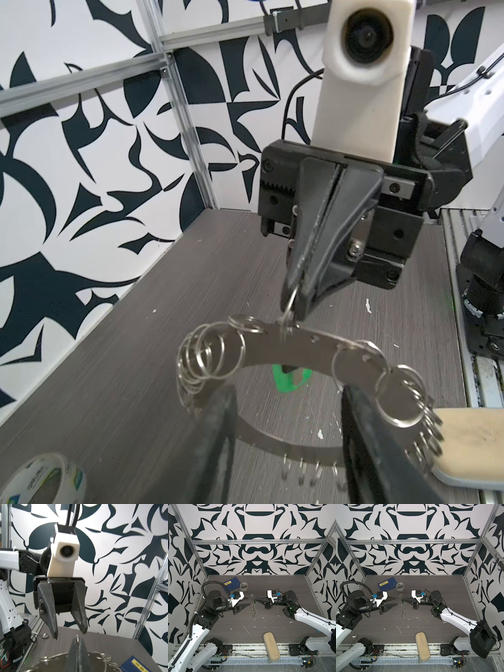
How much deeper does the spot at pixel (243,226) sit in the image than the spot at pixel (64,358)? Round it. 20 cm
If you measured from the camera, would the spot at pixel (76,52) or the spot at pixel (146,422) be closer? The spot at pixel (146,422)
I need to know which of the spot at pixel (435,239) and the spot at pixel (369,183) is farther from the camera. The spot at pixel (435,239)
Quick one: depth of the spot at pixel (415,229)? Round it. 15 cm
